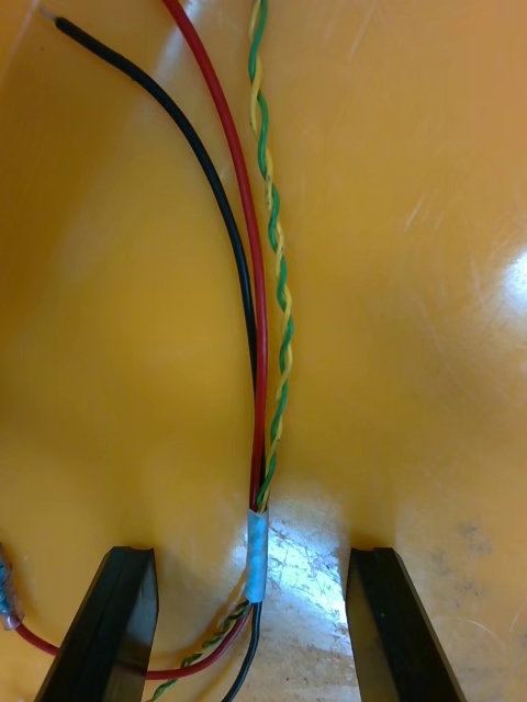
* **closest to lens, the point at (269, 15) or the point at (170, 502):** point at (269, 15)
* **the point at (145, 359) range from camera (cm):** 8.7
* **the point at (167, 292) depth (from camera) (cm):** 8.2
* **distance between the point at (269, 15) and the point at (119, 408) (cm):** 7.5
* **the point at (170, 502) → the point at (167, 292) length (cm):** 4.8
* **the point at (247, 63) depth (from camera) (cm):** 7.0
